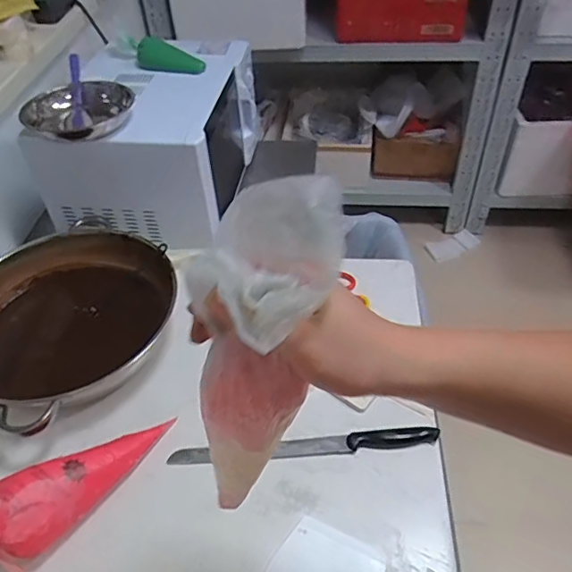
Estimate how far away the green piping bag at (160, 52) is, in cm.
108.4
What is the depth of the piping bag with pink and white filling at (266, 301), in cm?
36.1
